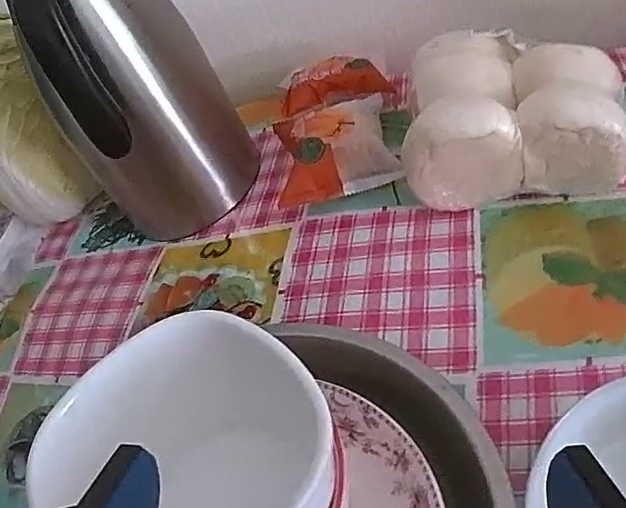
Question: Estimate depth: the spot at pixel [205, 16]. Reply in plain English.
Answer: Looking through the camera, the spot at pixel [205, 16] is about 20 inches away.

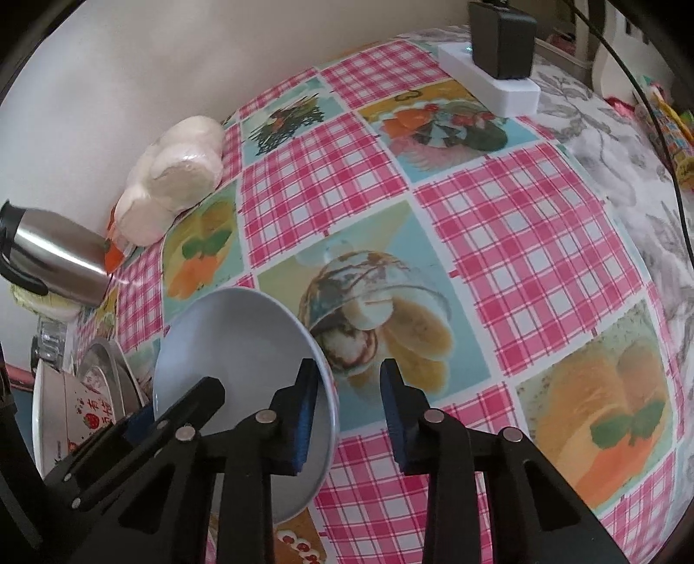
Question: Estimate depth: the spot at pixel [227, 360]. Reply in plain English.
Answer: Looking through the camera, the spot at pixel [227, 360] is about 5 inches away.

